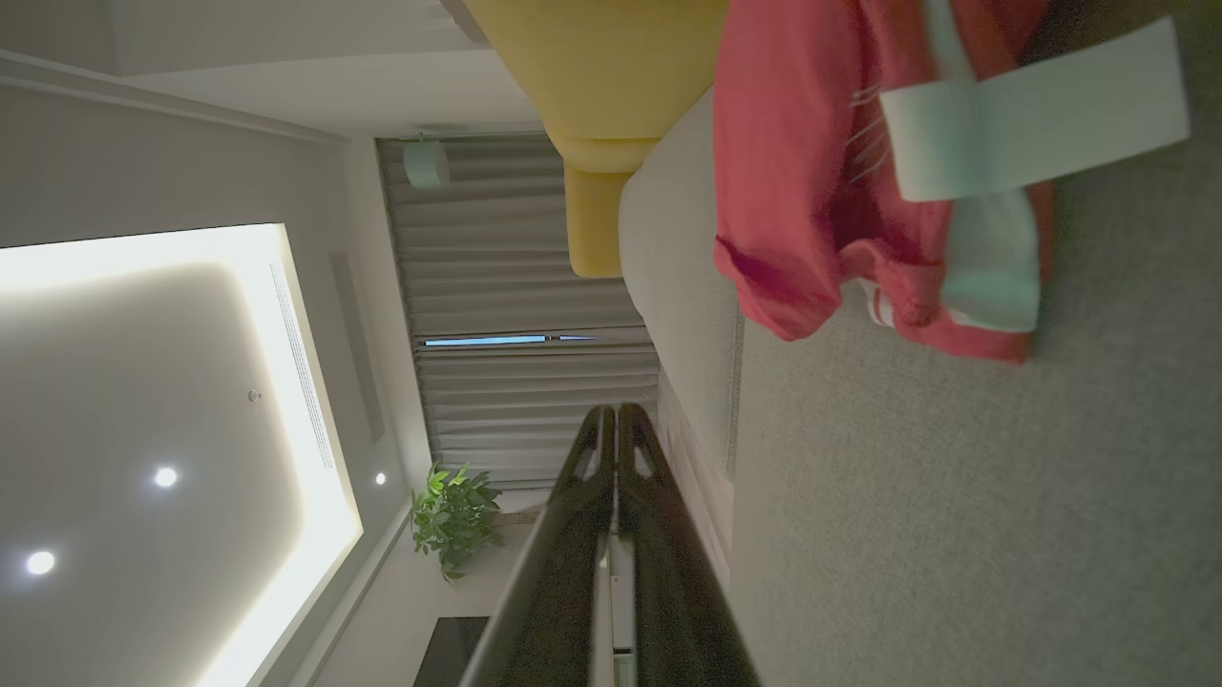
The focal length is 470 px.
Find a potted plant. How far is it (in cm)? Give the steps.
Position in the image: (454, 514)
Endpoints: (453, 471), (459, 577)
Apparent span = sqrt((459 - 453)^2 + (577 - 471)^2) = 106 px
Actual span ≈ 77.4 cm
Depth = focal length * actual span / apparent span = 470 * 77.4 / 106 = 343.2 cm
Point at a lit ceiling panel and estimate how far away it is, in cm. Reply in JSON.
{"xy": [143, 401], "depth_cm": 191.9}
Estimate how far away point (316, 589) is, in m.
2.933
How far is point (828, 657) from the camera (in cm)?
23.6
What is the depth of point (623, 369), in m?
3.921
